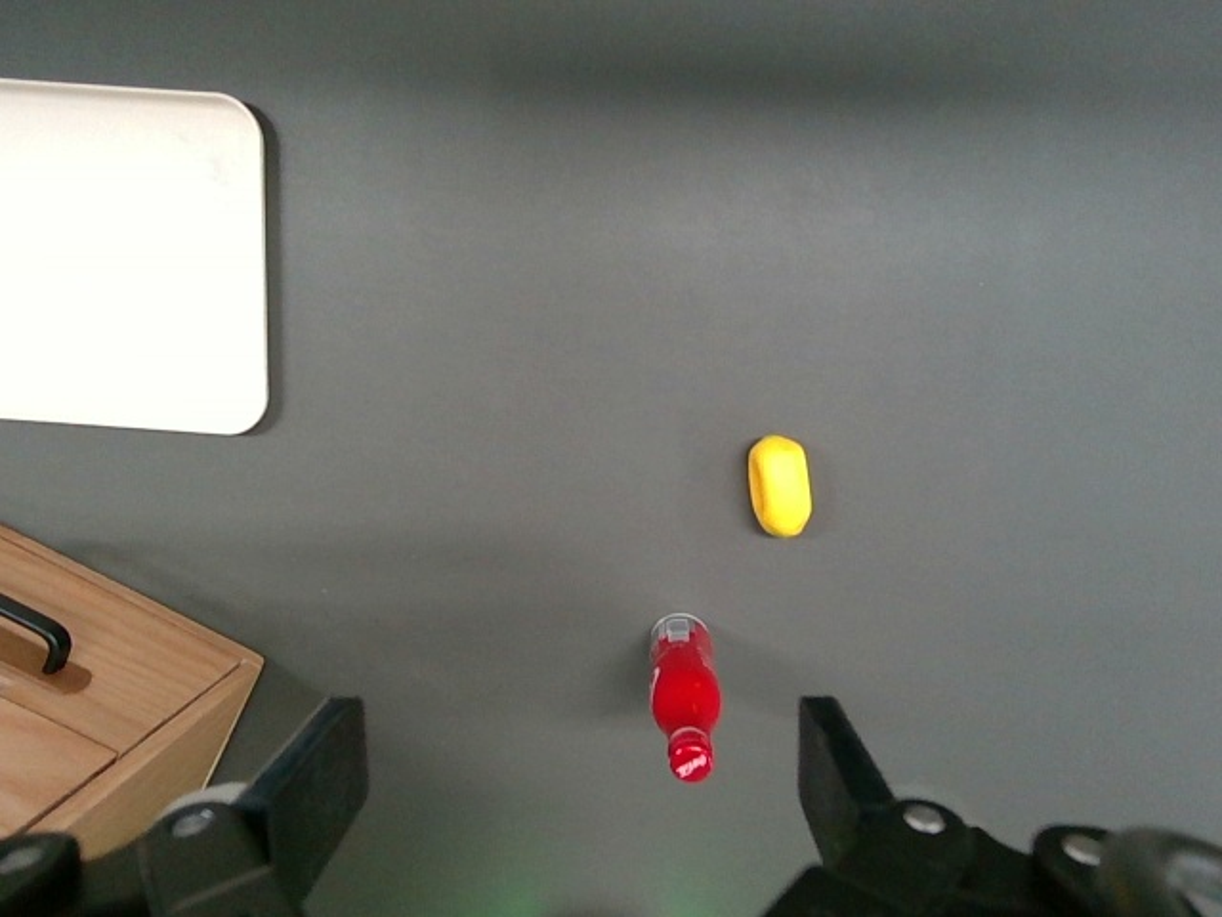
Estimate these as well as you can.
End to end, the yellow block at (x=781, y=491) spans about 7.9 centimeters.
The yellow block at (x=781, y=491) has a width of 4.7 centimeters.
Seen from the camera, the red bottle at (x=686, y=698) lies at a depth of 51.1 centimeters.
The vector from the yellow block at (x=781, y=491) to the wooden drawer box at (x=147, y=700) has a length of 50.4 centimeters.
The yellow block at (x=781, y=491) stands 4.7 centimeters high.
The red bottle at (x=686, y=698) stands 19.0 centimeters high.
